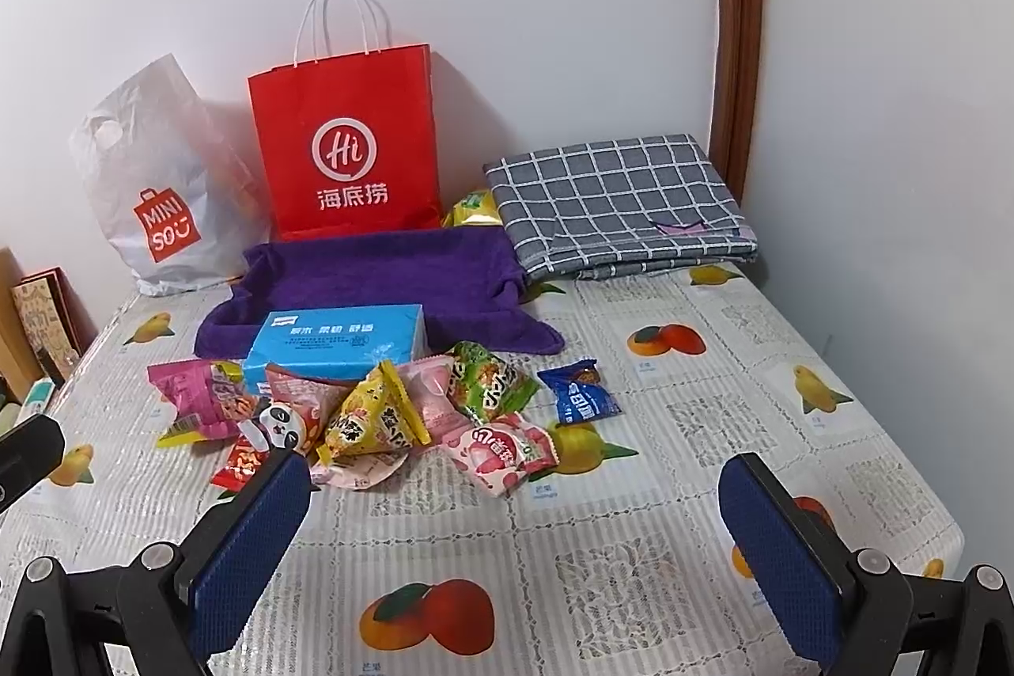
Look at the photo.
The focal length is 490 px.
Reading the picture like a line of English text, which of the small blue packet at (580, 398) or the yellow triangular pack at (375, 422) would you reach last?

The small blue packet.

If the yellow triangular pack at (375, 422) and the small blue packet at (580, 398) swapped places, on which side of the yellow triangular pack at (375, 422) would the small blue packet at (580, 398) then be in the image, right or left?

Left.

